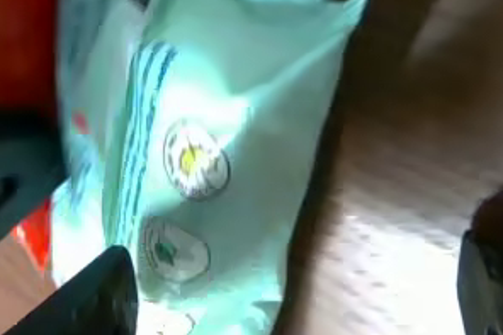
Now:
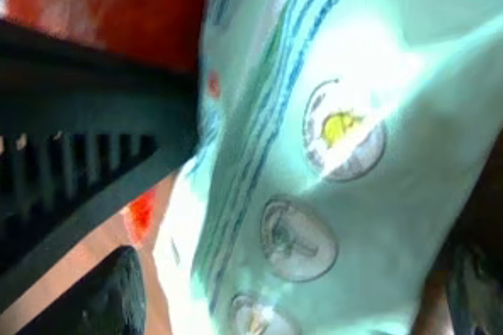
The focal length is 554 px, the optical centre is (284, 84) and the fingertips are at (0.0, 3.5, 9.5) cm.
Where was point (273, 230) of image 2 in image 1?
[155, 247]
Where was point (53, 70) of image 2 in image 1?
out of view
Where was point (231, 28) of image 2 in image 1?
[88, 73]
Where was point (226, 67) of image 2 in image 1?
[91, 108]
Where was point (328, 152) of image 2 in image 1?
[187, 179]
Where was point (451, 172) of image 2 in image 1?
[288, 176]
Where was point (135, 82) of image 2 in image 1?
out of view
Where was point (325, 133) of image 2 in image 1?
[182, 165]
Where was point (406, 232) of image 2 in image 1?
[264, 224]
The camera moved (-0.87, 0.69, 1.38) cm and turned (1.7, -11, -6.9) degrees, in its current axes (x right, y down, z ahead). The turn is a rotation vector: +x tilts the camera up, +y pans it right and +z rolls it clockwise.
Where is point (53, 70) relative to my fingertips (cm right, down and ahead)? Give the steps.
In image 1: out of view, so can't triangulate
Estimated depth ~ 9.2 cm
Right of the camera = (x - centre x) * depth / focal length = (53 - 284) * 9.2 / 554 = -3.8 cm
Down from the camera = (y - centre y) * depth / focal length = (70 - 84) * 9.2 / 554 = -0.2 cm
Offset = (right, down, depth) - fingertips = (-3.8, -0.2, 9.2) - (0.0, 3.5, 9.5) = (-3.8, -3.7, -0.3) cm
Is that point where the fingertips would close? no
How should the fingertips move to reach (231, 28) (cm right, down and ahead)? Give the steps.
In image 1: (88, 73)
Lens distortion: small
Without the rotation = (88, 73) rotated by (-1.7, 11, 6.9) degrees = (203, 73)
Parallax in y = 73 - 28 = 45 px
Pixels from centre = 73 - 84 = -11 px
Depth = (focal length * move down - pixels from centre * move ahead) / parallax = (554 * 0.69 - (-11) * 1.38) / 45 = (382.26 - (-15.18)) / 45 = 397.44 / 45 = 8.8 cm
Right of the camera = (x - centre x) * depth / focal length = (231 - 284) * 8.8 / 554 = -0.8 cm
Down from the camera = (y - centre y) * depth / focal length = (28 - 84) * 8.8 / 554 = -0.9 cm
Offset = (right, down, depth) - fingertips = (-0.8, -0.9, 8.8) - (0.0, 3.5, 9.5) = (-0.8, -4.4, -0.7) cm
Is that point where the fingertips would close? no
